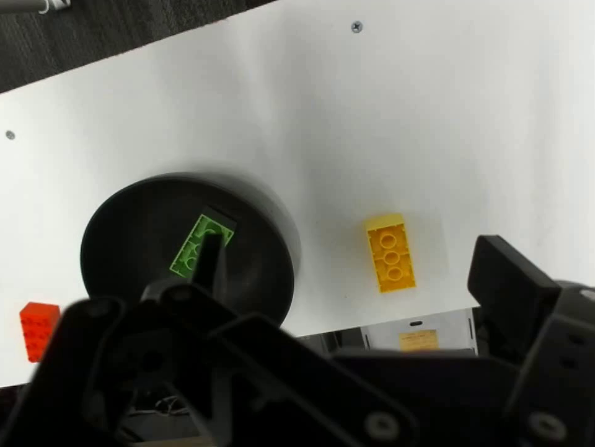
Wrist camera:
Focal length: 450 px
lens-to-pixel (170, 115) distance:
14.5 inches
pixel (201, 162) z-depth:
15.0 inches
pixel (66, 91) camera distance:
14.3 inches
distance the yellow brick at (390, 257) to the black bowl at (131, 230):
8.9 inches
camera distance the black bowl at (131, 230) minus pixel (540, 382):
12.0 inches
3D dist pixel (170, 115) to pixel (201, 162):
1.8 inches
